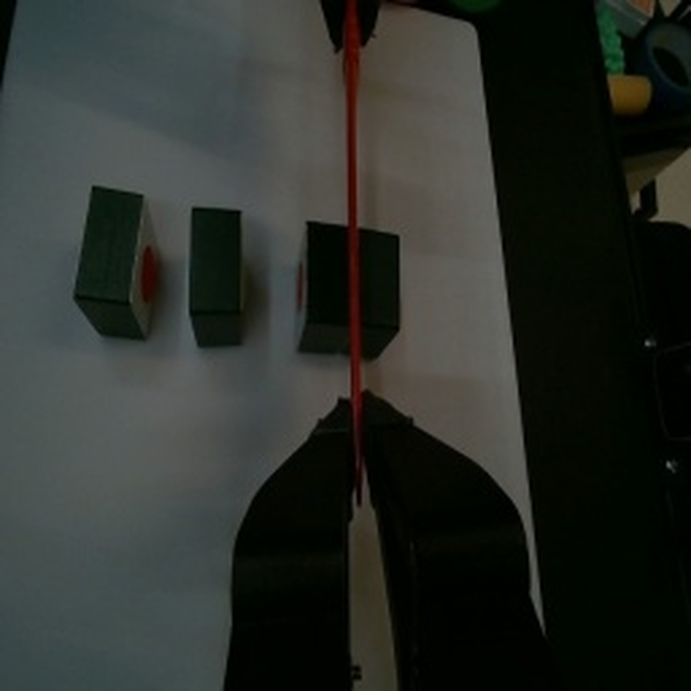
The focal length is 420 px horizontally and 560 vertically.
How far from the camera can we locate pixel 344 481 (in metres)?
0.09

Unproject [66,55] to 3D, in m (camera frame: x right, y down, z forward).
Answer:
(-0.131, -0.102, 0.191)

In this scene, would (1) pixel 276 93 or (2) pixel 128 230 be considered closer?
(2) pixel 128 230

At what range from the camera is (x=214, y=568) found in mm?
158

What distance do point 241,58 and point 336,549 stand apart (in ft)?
0.67

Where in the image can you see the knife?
(349, 166)

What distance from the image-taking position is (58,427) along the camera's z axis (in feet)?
0.52

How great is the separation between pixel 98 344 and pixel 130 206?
0.05m

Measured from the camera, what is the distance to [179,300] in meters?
0.18

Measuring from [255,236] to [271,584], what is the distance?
143mm

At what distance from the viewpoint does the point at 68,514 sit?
0.15 metres

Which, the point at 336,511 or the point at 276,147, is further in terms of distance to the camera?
the point at 276,147

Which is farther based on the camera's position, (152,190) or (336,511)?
(152,190)

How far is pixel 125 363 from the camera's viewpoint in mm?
167

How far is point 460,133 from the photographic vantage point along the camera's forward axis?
0.23m

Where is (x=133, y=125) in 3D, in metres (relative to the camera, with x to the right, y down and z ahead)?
(-0.100, -0.078, 0.193)

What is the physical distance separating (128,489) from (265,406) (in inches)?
2.24

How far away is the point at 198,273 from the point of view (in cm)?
14.9

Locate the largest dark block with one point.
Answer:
(376, 284)
